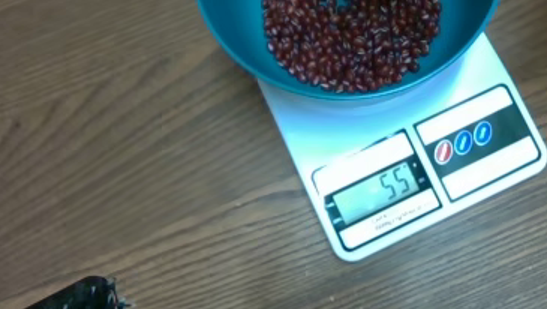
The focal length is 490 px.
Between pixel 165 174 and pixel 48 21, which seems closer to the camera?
pixel 165 174

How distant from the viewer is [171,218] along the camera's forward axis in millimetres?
347

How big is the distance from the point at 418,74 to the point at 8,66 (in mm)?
305

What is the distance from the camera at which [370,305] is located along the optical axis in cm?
31.0

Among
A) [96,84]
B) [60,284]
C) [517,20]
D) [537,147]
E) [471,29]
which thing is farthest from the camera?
[96,84]

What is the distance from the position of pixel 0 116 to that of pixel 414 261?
0.313 metres

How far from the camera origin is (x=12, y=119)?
0.387m

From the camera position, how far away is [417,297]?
30.5 centimetres

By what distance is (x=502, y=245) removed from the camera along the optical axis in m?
0.299

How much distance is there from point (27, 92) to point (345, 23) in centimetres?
24.2

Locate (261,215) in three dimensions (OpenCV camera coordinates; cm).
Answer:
(-0.6, 4.0, 33.5)

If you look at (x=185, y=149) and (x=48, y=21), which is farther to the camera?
(x=48, y=21)

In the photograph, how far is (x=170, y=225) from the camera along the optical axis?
347 millimetres

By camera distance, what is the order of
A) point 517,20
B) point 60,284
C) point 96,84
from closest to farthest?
point 517,20 → point 60,284 → point 96,84

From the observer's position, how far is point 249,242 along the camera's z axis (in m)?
0.334

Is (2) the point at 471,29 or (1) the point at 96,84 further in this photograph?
(1) the point at 96,84

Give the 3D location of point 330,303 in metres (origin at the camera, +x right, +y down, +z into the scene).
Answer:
(0.038, 0.096, 0.315)

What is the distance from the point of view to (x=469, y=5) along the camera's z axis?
27.3 centimetres

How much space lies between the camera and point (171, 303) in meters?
0.336

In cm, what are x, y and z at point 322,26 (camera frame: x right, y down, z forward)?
(3.2, -8.1, 30.5)

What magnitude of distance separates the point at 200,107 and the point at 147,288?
12.7cm

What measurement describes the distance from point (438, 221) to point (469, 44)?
0.427 ft

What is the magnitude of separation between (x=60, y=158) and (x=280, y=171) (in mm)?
158
